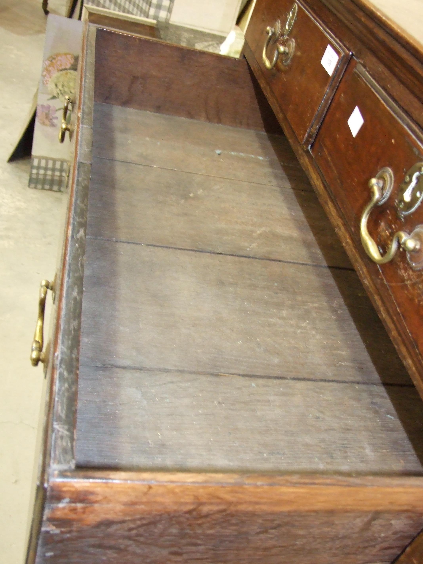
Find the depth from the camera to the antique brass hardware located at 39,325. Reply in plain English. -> It's 34.0 inches away.
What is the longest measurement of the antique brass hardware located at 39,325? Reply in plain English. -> I'd say 3.7 inches.
